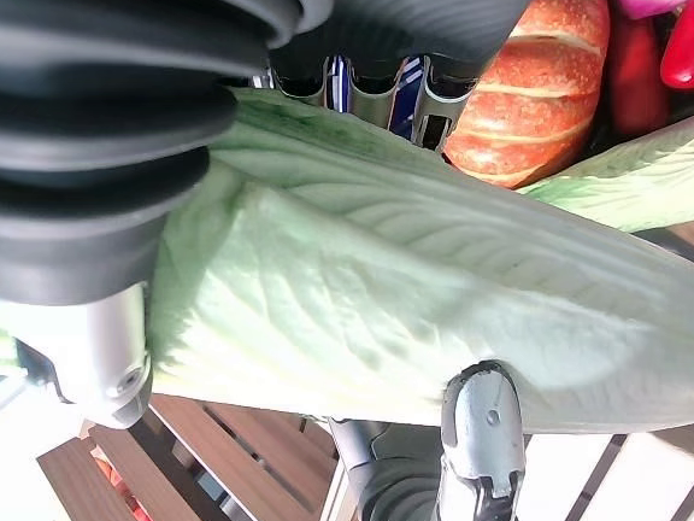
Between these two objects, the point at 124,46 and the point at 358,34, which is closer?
the point at 124,46

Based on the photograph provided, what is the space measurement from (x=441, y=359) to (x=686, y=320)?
87 mm

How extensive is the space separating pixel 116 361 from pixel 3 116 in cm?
4.8

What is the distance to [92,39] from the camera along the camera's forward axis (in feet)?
0.12

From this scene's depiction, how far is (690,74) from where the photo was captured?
0.32 metres

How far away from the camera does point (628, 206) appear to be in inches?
13.20

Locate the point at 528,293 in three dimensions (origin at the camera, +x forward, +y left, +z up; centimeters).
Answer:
(10.9, -5.1, -0.9)

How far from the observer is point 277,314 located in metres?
0.09

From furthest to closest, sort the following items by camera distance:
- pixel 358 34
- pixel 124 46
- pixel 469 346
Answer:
pixel 469 346 → pixel 358 34 → pixel 124 46

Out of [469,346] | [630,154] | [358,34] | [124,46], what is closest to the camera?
[124,46]

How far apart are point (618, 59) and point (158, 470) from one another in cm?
82.9

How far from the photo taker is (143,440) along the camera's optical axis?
2.248 feet

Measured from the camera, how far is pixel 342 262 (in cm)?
9.5

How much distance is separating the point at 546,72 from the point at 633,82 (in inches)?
3.61

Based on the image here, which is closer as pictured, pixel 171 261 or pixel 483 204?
pixel 171 261

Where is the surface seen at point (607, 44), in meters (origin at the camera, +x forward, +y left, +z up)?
(0.342, -0.228, 0.189)

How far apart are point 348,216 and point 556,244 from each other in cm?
6.6

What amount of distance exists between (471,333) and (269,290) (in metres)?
0.06

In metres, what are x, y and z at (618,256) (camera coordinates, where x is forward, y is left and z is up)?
(0.125, -0.087, 0.001)

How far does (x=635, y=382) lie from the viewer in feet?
0.41

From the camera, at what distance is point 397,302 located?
10.0 centimetres

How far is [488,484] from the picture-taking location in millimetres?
113

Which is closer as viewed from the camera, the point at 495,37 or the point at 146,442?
the point at 495,37
